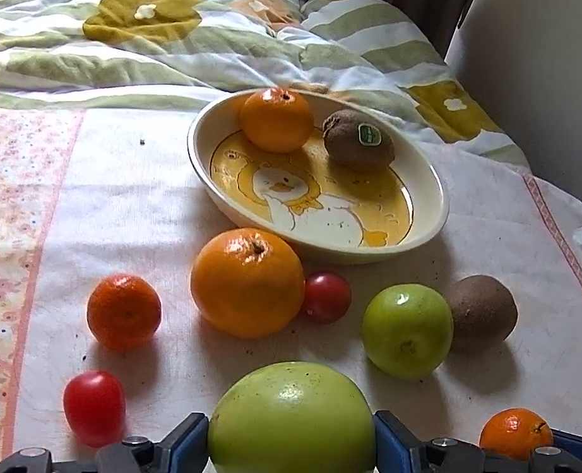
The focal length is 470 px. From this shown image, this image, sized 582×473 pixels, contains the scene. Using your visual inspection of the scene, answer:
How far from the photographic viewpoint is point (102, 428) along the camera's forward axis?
0.606 feet

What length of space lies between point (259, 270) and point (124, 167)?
0.542 ft

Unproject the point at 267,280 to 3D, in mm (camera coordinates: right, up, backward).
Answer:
(-12, -22, -235)

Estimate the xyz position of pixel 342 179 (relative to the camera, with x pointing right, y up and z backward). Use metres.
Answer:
(0.041, 0.046, -0.377)

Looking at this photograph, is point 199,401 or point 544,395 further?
point 544,395

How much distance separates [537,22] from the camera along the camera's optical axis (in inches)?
41.22

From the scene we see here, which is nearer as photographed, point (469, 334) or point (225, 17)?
point (469, 334)

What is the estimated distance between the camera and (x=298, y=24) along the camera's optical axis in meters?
1.155

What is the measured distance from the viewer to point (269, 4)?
1.150 m

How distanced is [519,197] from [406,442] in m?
0.417

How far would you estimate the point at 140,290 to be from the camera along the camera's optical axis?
22.7 centimetres

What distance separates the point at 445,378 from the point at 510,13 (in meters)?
1.271

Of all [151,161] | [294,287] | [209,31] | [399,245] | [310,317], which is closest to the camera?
[294,287]

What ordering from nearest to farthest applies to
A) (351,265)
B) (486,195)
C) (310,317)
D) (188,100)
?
(310,317) → (351,265) → (486,195) → (188,100)

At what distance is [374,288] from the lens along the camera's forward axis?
31.0 centimetres

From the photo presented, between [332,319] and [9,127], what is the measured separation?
0.307 metres

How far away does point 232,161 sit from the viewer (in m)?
0.358

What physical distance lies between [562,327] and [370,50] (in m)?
0.921

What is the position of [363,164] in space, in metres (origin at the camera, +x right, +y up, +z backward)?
(0.057, 0.058, -0.371)

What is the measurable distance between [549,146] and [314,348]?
3.399ft

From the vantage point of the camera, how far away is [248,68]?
2.745 feet

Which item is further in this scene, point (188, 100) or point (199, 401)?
point (188, 100)

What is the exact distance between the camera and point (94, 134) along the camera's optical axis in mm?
357
